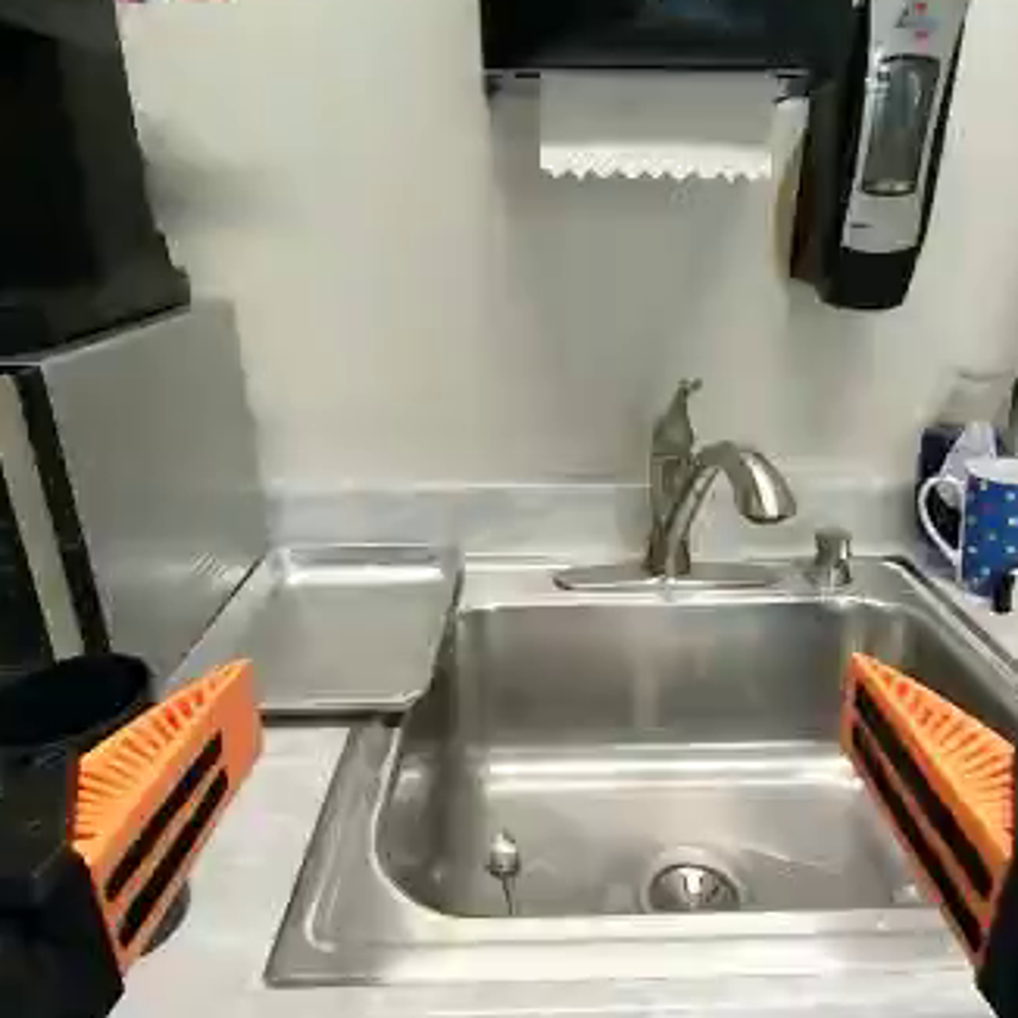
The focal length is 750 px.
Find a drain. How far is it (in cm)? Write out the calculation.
Position in the image: (688, 888)
Endpoints: (651, 882), (735, 882)
Apparent size = 735 - 651 = 84 px
Physical size ≈ 8.5 cm
Depth = focal length * physical size / apparent size = 750 * 8.5 / 84 = 75.9 cm
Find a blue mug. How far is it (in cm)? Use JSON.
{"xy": [994, 523], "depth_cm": 80.4}
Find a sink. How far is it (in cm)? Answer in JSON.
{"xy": [563, 791], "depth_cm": 84.3}
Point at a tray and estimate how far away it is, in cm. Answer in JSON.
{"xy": [345, 626], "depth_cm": 79.6}
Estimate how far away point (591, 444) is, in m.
0.939
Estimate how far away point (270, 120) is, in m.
0.792
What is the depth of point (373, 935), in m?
0.462
